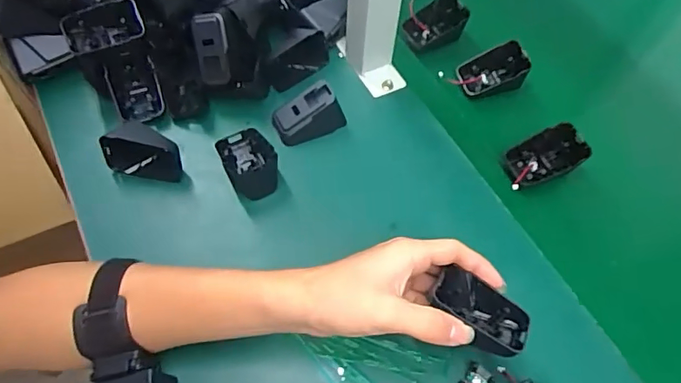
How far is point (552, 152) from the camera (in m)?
0.48
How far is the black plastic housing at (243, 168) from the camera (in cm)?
47.9
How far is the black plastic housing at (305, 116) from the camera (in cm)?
50.8
